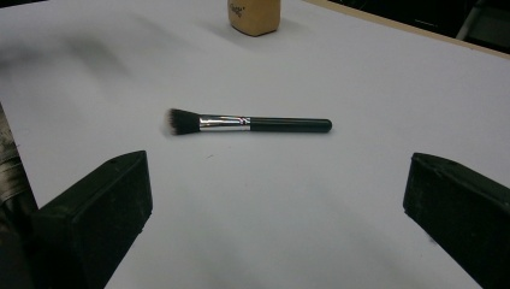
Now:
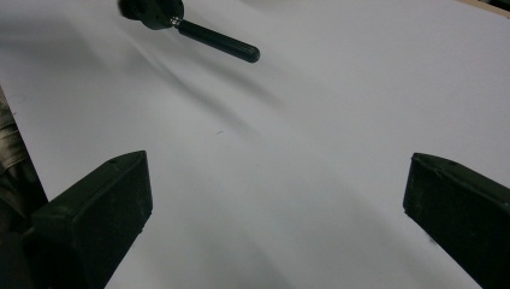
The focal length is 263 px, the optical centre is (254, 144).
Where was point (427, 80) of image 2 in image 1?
[406, 101]
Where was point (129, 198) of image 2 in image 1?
on the gripper
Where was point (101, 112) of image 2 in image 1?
[100, 141]
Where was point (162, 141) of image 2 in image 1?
[158, 165]
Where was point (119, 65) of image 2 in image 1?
[119, 99]
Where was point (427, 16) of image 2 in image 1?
[402, 47]
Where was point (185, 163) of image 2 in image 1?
[179, 184]
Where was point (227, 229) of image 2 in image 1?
[219, 245]
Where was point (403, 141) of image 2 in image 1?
[387, 156]
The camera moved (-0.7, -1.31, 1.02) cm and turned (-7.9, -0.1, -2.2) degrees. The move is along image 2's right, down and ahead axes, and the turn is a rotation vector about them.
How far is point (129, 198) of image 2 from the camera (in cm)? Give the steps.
Same point in image 1: it moves with the camera, so can't triangulate
Depth ≈ 7.5 cm
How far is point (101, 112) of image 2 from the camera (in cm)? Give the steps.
Same point in image 1: (100, 141)
Lens distortion: small
With the camera's turn undone = (100, 141) rotated by (7.9, 0.1, 2.2) degrees = (100, 98)
Parallax in y = 98 − 112 = -14 px
Pixels from centre = 98 − 144 = -46 px
Depth = (focal length × move down − pixels from centre × move ahead) ÷ parallax = (263 × (-1.31) − (-46) × 1.02) ÷ (-14) = (-344.53 − (-46.92)) ÷ (-14) = -297.61 ÷ (-14) = 21.3 cm
